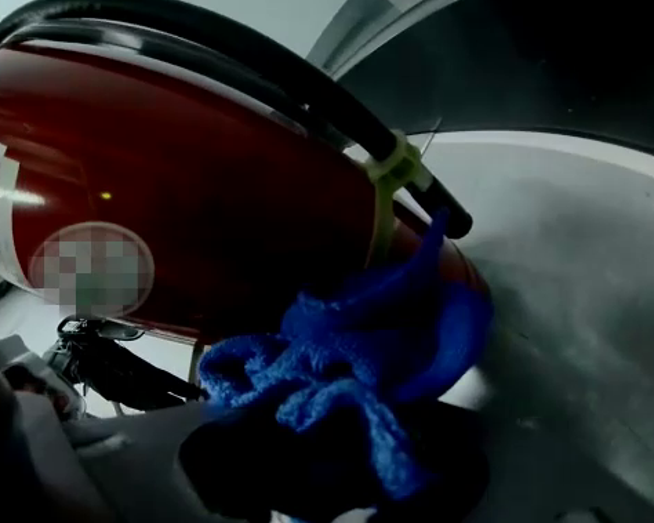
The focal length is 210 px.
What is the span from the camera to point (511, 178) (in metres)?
0.172

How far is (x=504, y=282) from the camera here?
152 millimetres

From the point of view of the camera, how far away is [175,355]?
240.4 centimetres

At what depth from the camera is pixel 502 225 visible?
0.556ft

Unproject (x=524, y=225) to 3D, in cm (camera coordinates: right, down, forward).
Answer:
(18.4, -3.9, 15.0)

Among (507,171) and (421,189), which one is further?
(507,171)

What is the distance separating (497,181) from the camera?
186 millimetres

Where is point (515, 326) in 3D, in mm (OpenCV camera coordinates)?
(157, 50, 131)

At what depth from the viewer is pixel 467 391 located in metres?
0.142

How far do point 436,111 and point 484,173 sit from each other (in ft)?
0.403

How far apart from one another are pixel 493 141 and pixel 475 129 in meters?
0.039

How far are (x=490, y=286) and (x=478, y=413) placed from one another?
0.377ft

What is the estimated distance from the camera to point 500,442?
9.9cm

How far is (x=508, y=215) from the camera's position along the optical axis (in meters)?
0.167

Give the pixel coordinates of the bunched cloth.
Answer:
(333,374)

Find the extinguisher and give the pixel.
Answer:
(166, 209)

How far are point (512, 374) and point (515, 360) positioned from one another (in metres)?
0.012

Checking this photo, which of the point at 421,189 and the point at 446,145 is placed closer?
the point at 421,189

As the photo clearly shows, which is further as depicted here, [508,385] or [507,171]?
[507,171]
